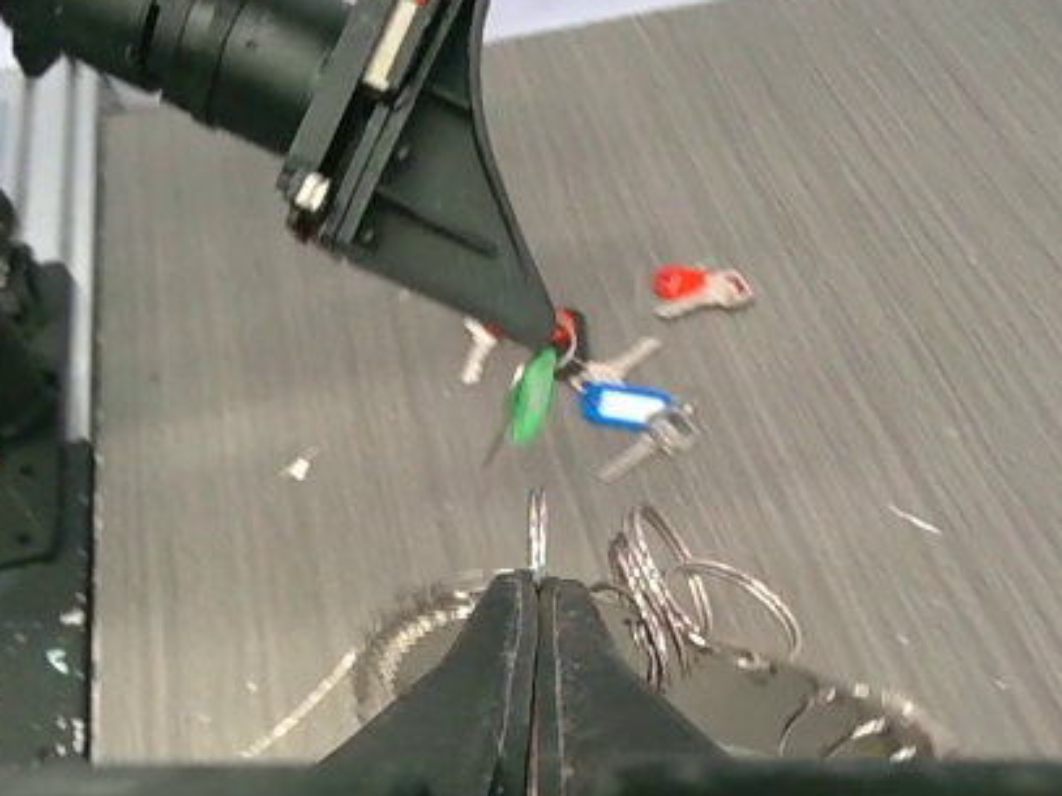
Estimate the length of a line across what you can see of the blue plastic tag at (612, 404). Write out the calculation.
Real size ≈ 3.7 cm
Edges: (579, 399), (654, 412)
Size in the image = √((654 − 579)² + (412 − 399)²) = 76 px
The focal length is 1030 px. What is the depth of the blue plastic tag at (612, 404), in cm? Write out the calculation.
Distance = focal length × real size ÷ size in the image = 1030 × 3.7 ÷ 76 = 50.1 cm
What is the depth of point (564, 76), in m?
0.67
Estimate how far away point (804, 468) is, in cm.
48.8
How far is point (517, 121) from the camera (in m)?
0.65
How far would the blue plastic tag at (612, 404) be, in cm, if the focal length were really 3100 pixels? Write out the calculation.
Distance = focal length × real size ÷ size in the image = 3100 × 3.7 ÷ 76 = 150.9 cm
